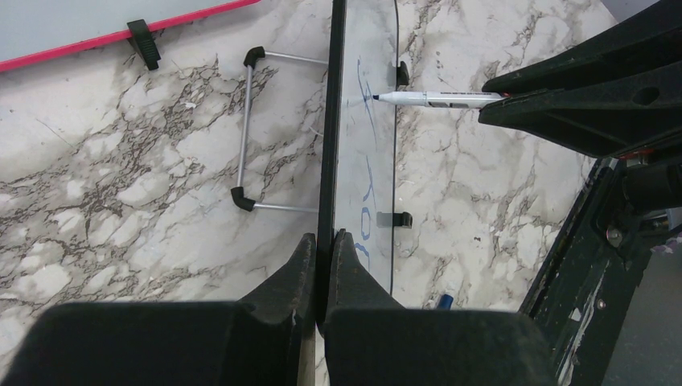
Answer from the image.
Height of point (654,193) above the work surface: 39mm
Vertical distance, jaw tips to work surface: 174mm
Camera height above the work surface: 316mm
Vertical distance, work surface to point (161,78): 0mm
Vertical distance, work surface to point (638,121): 219mm
